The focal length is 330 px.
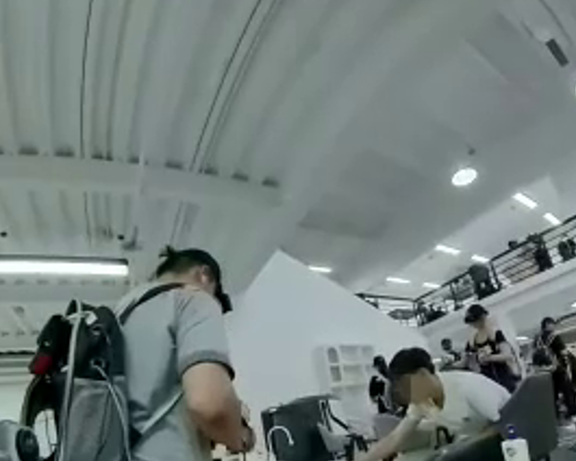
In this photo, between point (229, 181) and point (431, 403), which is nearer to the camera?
point (431, 403)

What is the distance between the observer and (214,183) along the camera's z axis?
94.24 inches

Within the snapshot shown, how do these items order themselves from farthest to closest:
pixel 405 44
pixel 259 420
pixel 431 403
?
pixel 259 420 > pixel 405 44 > pixel 431 403

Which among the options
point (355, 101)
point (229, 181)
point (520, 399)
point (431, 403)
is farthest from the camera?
point (229, 181)

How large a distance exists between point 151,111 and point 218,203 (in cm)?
76.2

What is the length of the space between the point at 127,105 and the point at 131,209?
980 mm

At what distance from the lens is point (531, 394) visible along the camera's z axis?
3.337 ft

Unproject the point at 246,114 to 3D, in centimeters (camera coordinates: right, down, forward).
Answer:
(-25.3, -69.8, 206.9)

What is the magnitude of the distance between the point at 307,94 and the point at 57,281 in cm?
309.3

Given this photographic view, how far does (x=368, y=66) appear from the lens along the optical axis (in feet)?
5.674

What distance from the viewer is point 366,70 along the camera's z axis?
1.743m

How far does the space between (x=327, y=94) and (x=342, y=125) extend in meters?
0.240

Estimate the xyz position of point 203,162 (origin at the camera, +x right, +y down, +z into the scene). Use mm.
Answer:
(-570, -470, 2338)

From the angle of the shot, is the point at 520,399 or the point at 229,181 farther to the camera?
the point at 229,181

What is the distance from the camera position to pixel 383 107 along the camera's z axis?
178.3 centimetres

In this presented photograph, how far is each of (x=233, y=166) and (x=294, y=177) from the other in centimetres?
42.8

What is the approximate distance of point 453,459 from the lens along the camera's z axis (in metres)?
1.027

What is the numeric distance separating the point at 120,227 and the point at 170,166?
833mm

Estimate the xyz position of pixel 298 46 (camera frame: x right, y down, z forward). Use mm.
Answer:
(28, -961, 1738)

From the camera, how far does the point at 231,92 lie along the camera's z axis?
1930mm

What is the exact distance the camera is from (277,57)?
1785 mm

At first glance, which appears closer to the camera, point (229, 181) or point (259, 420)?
point (229, 181)

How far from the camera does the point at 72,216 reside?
2519 millimetres
